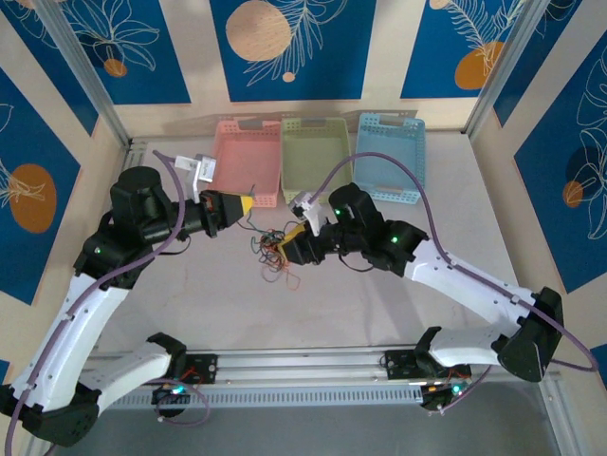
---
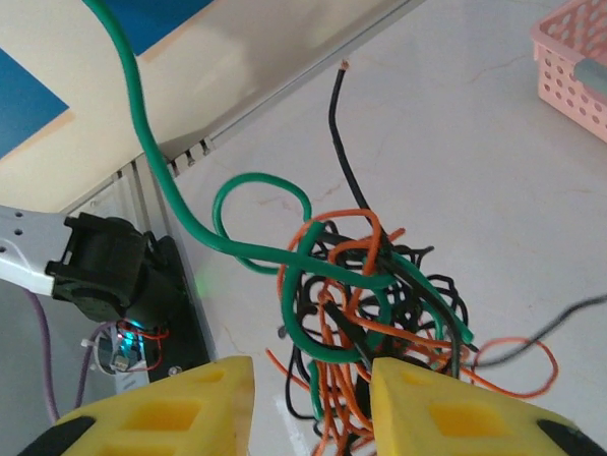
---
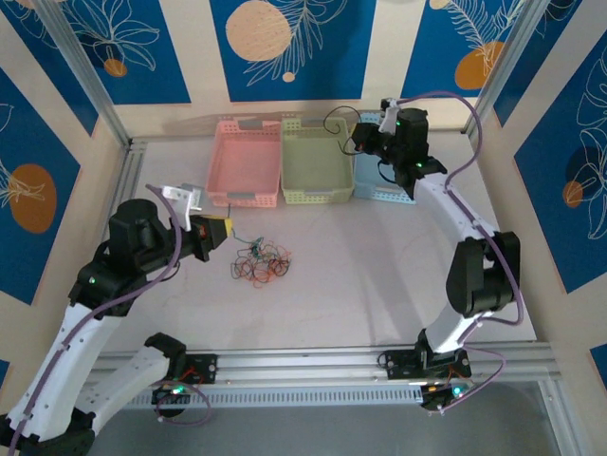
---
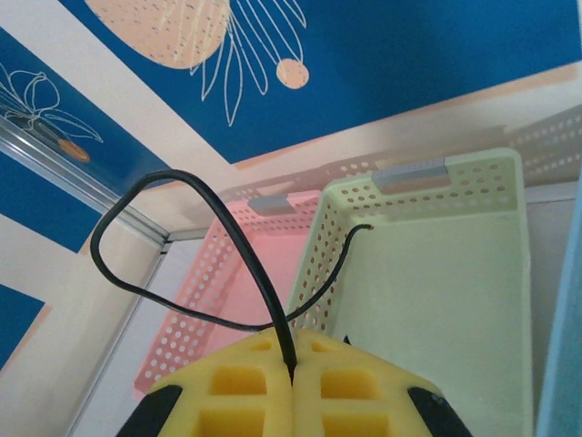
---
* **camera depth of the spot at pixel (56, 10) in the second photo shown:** 49 centimeters
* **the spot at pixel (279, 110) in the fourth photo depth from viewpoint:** 42 centimeters
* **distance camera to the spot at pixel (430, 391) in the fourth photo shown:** 6 centimeters
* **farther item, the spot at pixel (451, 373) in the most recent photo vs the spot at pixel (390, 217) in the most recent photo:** The spot at pixel (390, 217) in the most recent photo
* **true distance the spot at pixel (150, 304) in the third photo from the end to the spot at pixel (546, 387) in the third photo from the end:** 36 centimeters
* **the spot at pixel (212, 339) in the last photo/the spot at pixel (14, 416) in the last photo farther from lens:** The spot at pixel (14, 416) in the last photo
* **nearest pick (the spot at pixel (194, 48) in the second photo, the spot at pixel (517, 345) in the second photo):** The spot at pixel (517, 345) in the second photo
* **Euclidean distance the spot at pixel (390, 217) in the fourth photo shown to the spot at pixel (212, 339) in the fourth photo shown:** 31 centimeters
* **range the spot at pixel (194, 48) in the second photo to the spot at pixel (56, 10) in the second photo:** 17 centimeters
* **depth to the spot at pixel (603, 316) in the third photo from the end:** 29 centimeters
